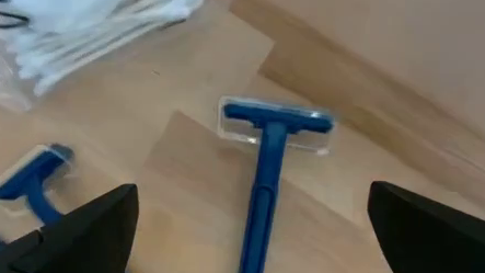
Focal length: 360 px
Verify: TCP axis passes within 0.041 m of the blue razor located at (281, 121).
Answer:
yes
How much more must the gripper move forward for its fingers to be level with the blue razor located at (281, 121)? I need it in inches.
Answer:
About 1.4 in along the axis.
